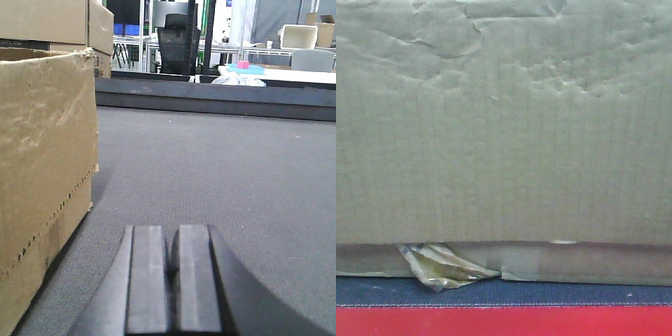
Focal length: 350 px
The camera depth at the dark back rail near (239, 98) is 1034 millimetres.
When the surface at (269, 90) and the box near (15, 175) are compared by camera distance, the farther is the surface at (269, 90).
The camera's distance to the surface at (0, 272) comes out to 235 millimetres.
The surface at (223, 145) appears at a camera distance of 720 millimetres.
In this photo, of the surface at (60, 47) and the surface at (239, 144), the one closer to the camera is the surface at (239, 144).
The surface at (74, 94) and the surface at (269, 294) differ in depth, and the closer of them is the surface at (269, 294).
